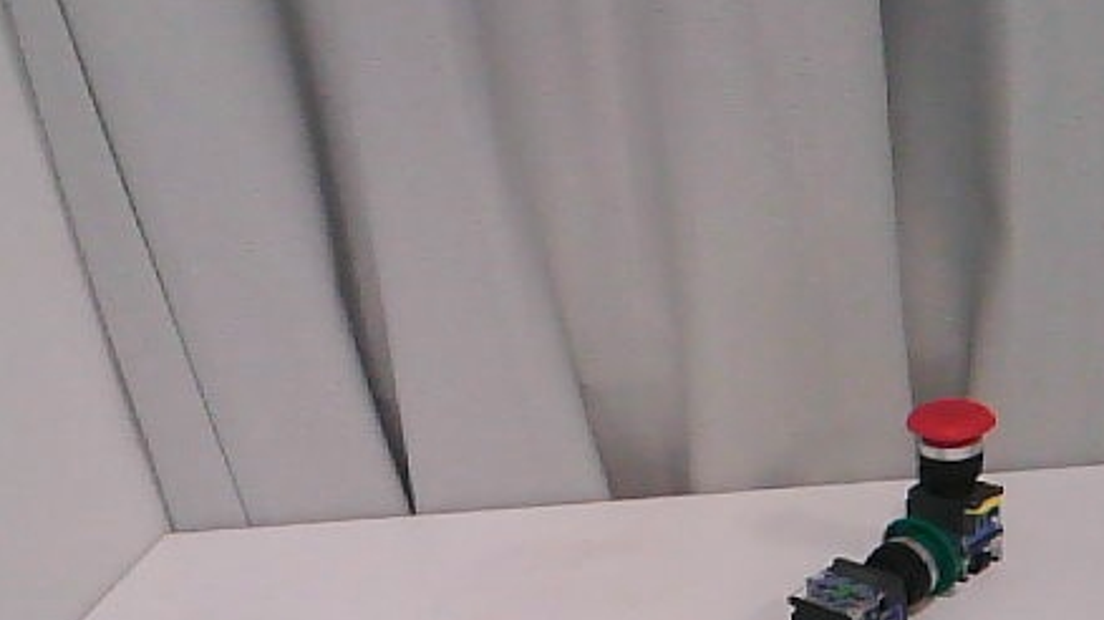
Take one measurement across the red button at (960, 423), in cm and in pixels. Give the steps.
True span ≈ 3.8 cm
Endpoints: (908, 423), (994, 423)
Span in pixels = 994 − 908 = 86 px
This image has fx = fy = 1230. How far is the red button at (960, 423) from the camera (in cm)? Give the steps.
Depth = focal length × true span / span in pixels = 1230 × 3.8 / 86 = 54.3 cm
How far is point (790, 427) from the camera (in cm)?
67.8
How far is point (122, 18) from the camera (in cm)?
59.5
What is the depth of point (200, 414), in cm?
69.1
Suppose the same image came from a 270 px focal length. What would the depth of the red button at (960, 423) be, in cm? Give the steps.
Depth = focal length × true span / span in pixels = 270 × 3.8 / 86 = 11.9 cm
